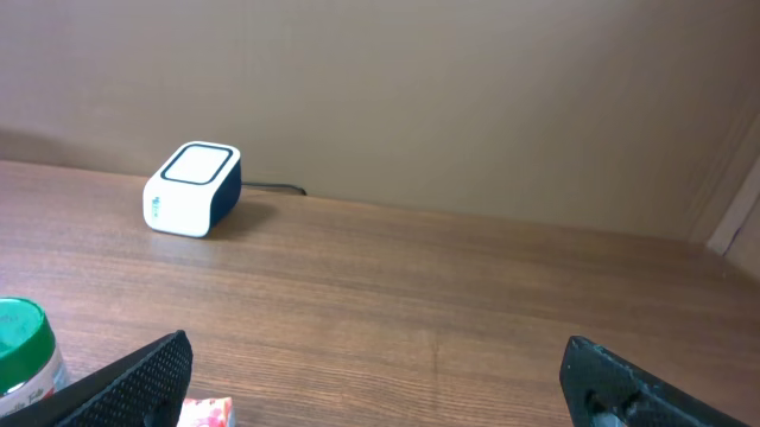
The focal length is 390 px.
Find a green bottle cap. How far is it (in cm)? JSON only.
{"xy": [27, 338], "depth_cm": 21.3}
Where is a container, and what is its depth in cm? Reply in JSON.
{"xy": [32, 368], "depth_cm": 21.5}
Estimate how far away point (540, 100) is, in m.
0.565
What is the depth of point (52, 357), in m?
0.229
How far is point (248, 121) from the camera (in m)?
0.601
